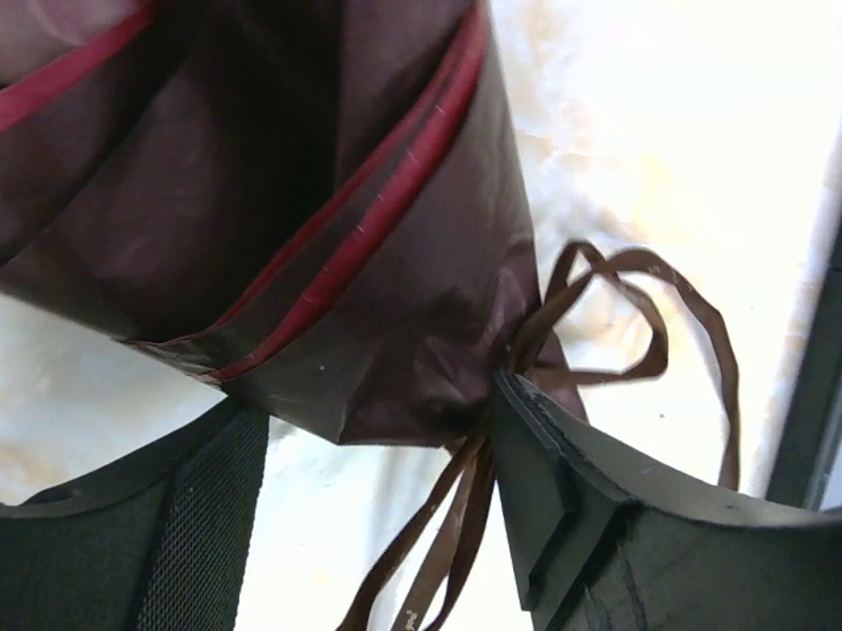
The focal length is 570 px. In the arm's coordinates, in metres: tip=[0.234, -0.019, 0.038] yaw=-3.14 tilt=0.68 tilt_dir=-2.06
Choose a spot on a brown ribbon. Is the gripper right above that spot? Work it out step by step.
Brown ribbon: pixel (649, 263)
Where the gripper would land: (385, 389)
Offset right in the image ≈ 0.106 m
Offset up in the image ≈ 0.023 m
Image right, in the arm's axes = (cos(yaw), sin(yaw)) = (cos(-3.14), sin(-3.14)) = (-1.000, -0.002)
Image up, in the arm's axes = (-sin(yaw), cos(yaw)) = (0.002, -1.000)
Move = offset right × image right + offset up × image up = 0.106 × (-1.000, -0.002) + 0.023 × (0.002, -1.000) = (-0.106, -0.023) m
New position = tip + move = (0.234, -0.019) + (-0.106, -0.023) = (0.128, -0.042) m
Distance to move = √((-0.106)² + (-0.023)²) = 0.108 m
Lined up (within 0.02 m)? 0.108 ≥ 0.02, so no
